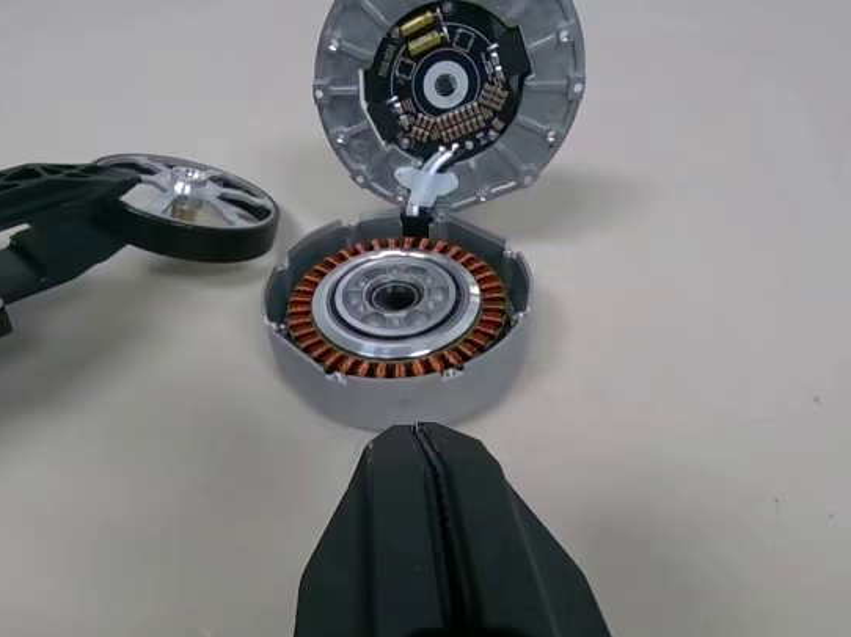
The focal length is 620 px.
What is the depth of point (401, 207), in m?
0.242
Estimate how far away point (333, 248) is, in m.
0.243
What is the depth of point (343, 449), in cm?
20.1
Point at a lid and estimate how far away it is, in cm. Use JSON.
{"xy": [448, 101], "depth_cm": 21.9}
